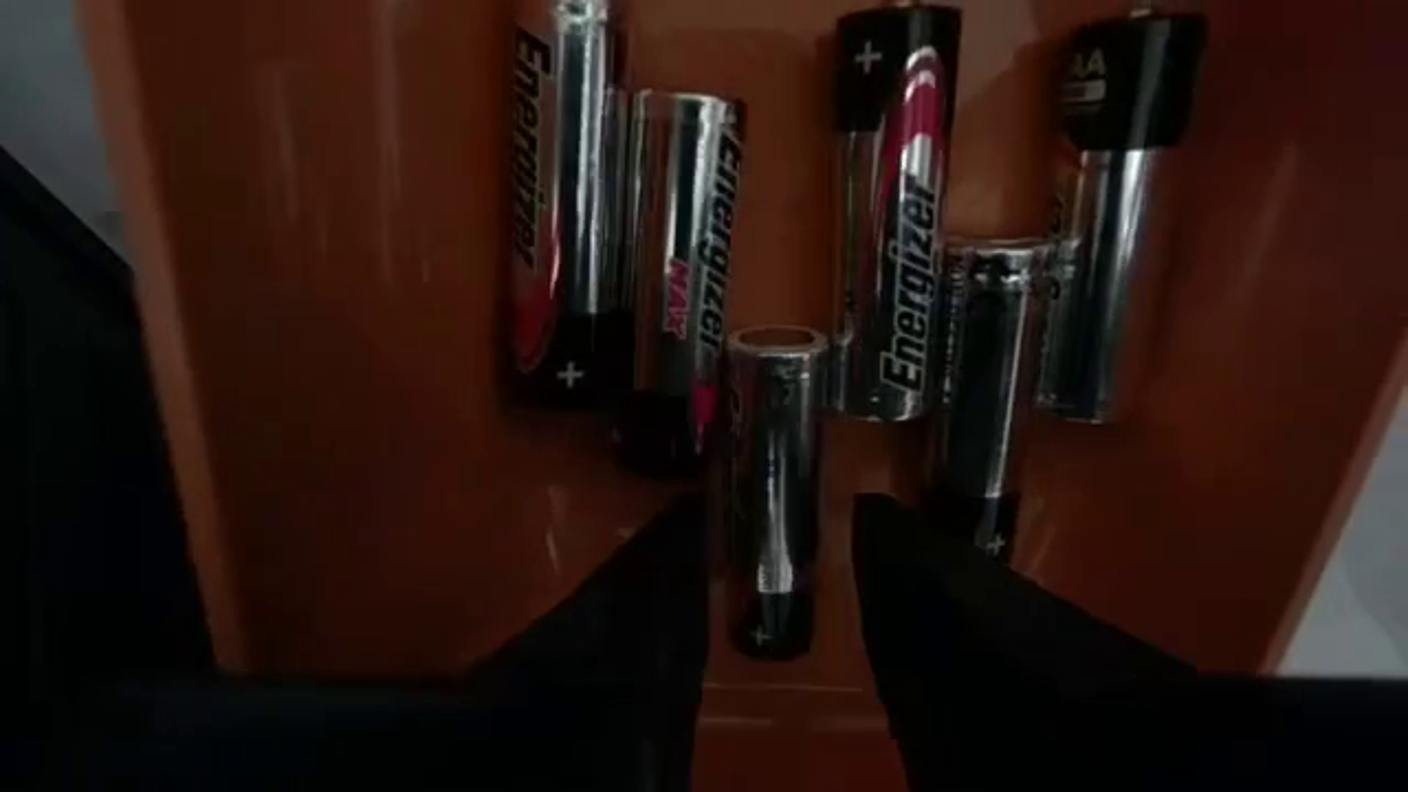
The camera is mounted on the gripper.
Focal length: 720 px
Input: Quick question, how long is the silver battery located at <771, 491> in millimetres? Reply in plain English.
Output: 39 mm, roughly.
Input: Compute the norm of the vector from the dark battery located at <568, 350> to the silver battery located at <771, 491>. Answer in millimetres. Reply in plain English.
Output: Around 34 mm, point to point.
Input: I'm about to grab the silver battery located at <771, 491>. How wide is it in millimetres? Reply in plain English.
Output: I'd say 14 mm.
